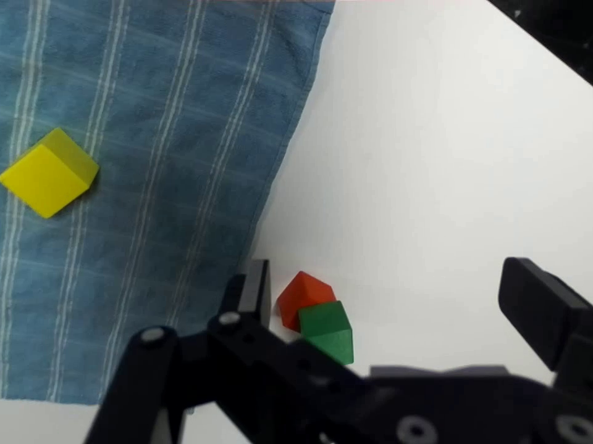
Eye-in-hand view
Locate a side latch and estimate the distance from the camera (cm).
no side latch visible
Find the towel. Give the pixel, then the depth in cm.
(x=169, y=153), 41 cm
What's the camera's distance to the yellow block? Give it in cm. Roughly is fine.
35 cm
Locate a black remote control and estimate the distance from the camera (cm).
not found
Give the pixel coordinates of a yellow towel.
yellow towel not found
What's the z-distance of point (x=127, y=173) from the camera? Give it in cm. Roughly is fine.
41 cm
